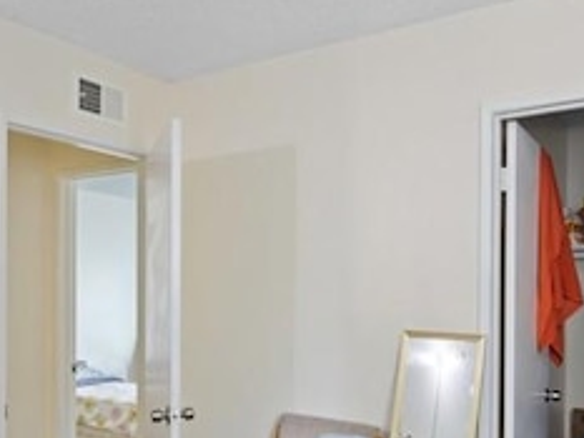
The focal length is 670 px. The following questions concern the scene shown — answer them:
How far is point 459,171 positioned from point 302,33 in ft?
3.00

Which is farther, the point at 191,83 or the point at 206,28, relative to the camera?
the point at 191,83

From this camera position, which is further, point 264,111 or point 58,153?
point 58,153

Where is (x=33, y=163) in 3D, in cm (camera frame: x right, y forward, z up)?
(-156, 419, 31)

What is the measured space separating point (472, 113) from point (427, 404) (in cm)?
115

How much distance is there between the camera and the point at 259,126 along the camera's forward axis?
10.7ft

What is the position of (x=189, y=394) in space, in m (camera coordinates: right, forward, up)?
(-0.52, 3.37, -0.91)

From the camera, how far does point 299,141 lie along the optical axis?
3114 mm

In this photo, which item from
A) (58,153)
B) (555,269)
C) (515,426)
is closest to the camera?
(515,426)

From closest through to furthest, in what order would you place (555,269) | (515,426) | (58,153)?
1. (515,426)
2. (555,269)
3. (58,153)

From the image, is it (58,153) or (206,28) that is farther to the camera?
(58,153)

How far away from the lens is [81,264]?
6.91 m

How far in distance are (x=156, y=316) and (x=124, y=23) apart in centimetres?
123

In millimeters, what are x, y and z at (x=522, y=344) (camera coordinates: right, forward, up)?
(968, 2714, -531)

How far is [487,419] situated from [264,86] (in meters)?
1.82

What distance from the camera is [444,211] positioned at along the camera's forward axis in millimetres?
2669

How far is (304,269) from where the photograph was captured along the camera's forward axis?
3.03 metres

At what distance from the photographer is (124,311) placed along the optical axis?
672cm

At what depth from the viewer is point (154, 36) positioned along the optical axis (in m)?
3.01

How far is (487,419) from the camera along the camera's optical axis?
2495mm

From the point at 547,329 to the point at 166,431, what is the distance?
1752mm

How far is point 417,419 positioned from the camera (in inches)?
101

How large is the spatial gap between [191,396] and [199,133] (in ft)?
4.41
